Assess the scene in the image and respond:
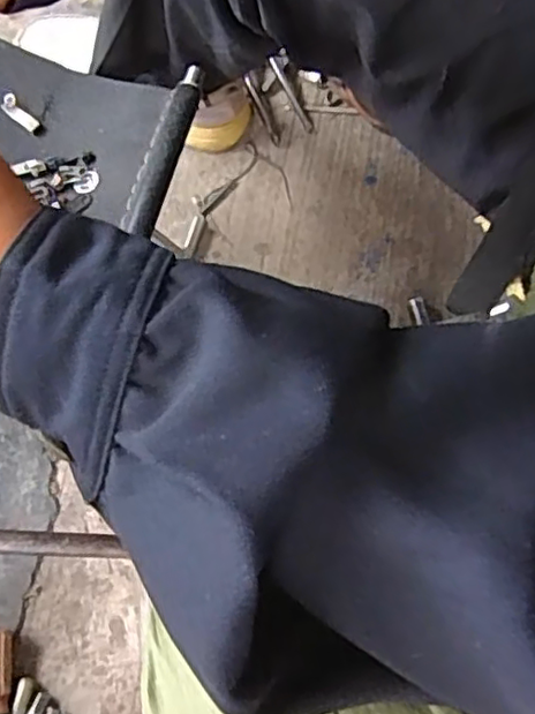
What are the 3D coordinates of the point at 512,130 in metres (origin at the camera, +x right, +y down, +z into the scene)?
(0.139, -0.130, 0.439)

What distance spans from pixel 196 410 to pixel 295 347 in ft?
0.103

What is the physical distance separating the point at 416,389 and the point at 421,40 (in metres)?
0.277

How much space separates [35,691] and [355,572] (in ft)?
1.622

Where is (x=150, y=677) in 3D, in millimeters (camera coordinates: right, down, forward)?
(-42, 114, 265)

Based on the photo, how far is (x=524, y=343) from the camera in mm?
241

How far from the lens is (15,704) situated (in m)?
0.588

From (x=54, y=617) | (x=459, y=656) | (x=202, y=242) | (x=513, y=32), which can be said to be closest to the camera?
(x=459, y=656)

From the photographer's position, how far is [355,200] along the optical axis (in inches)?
31.55

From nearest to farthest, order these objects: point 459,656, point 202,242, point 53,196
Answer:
point 459,656, point 53,196, point 202,242

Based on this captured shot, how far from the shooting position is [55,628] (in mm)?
623

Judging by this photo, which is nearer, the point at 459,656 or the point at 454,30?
the point at 459,656

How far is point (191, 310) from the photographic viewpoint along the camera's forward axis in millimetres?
206

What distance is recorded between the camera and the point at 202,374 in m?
0.200

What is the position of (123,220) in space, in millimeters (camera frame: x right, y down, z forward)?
(-104, -99, 526)

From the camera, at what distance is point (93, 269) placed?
0.695 feet

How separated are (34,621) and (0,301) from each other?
0.499m

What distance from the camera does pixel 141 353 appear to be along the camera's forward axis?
204 millimetres

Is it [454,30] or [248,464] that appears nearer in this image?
[248,464]

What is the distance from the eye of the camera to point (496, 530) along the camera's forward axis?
196 mm

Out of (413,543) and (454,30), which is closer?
(413,543)

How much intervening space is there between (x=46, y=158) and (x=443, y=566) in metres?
0.456

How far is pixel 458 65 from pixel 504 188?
0.083m
